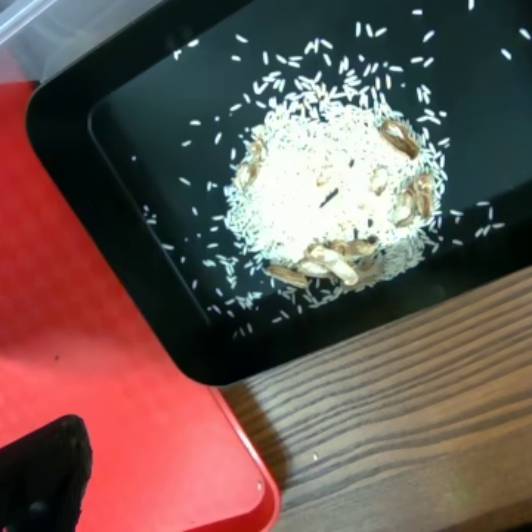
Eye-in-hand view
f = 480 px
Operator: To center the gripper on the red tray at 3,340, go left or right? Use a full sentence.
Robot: In this image, the red tray at 3,340 sits on the gripper's left.
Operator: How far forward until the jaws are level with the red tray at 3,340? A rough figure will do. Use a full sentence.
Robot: Along the tool axis, the red tray at 3,340 sits beyond the tool tip by 21 cm.
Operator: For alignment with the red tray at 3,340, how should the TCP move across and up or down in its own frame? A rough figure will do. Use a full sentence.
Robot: To center the red tray at 3,340 on the tool axis, the gripper moves 23 cm left and 12 cm down.
